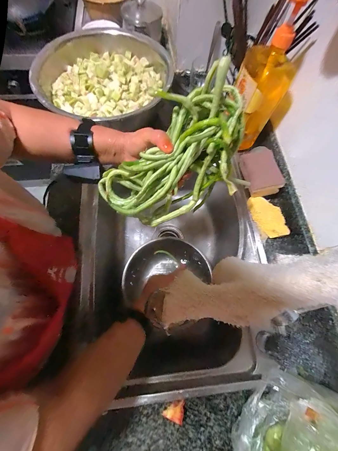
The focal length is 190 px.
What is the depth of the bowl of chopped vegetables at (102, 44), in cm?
48.3
